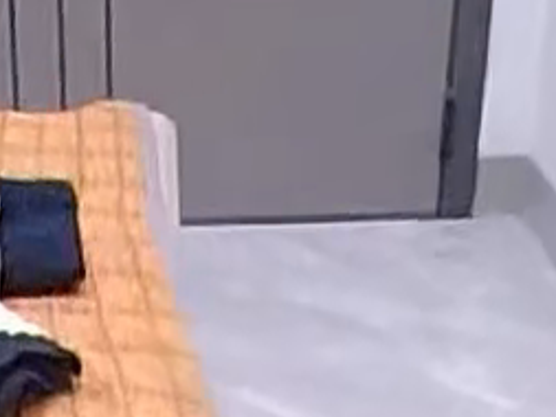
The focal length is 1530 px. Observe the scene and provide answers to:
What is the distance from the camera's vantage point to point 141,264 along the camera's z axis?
1.010 m

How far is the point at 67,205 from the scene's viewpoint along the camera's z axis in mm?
991

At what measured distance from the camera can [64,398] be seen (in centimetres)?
83.0

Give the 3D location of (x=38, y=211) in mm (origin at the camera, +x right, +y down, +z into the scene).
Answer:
(-153, 2, 968)

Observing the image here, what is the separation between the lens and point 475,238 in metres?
2.334

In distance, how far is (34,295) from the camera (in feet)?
3.104

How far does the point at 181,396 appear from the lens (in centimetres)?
85.9

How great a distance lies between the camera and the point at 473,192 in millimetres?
2515

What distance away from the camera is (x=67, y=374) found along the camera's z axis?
841 millimetres

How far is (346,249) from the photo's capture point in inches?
92.75
